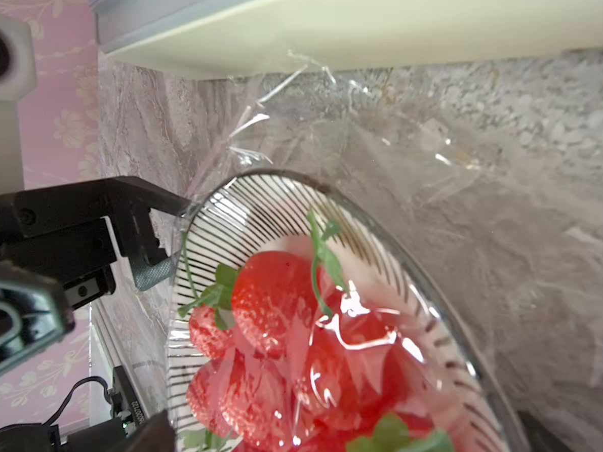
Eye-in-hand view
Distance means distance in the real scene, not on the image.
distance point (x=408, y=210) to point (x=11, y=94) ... 179 mm
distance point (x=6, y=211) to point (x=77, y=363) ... 627 mm
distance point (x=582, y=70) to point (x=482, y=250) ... 51 mm
